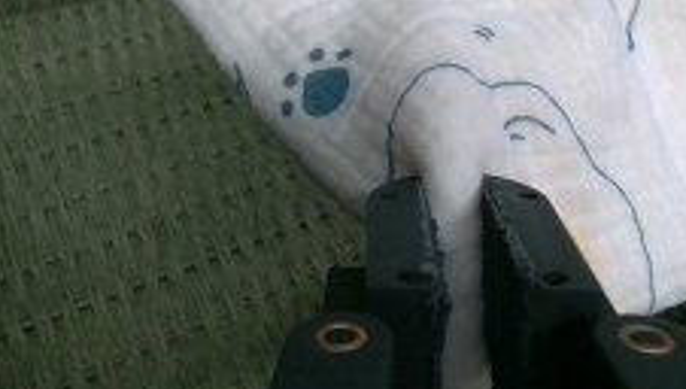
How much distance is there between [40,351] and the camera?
261 mm

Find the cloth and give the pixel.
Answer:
(602,25)

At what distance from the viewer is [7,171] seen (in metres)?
0.295

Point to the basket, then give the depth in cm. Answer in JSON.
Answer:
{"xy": [25, 253], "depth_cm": 27.9}

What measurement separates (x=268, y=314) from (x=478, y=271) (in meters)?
0.189

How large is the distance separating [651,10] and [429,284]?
0.105m

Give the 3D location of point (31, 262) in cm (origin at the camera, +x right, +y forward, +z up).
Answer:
(-12.6, 27.7, -2.8)

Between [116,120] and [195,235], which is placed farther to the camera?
[116,120]

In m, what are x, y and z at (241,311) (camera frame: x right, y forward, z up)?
(-0.041, 0.275, -0.048)

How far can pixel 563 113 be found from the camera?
0.372ft

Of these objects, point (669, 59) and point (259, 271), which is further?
point (259, 271)

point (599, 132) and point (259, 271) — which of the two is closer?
point (599, 132)

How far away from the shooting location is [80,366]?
260 mm

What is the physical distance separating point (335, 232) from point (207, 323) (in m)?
0.067

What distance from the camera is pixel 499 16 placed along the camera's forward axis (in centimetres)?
11.9

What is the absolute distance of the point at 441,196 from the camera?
0.316 feet

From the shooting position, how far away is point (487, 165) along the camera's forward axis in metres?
0.099

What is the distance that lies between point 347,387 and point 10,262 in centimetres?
25.4

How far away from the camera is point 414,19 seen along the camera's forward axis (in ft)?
0.365
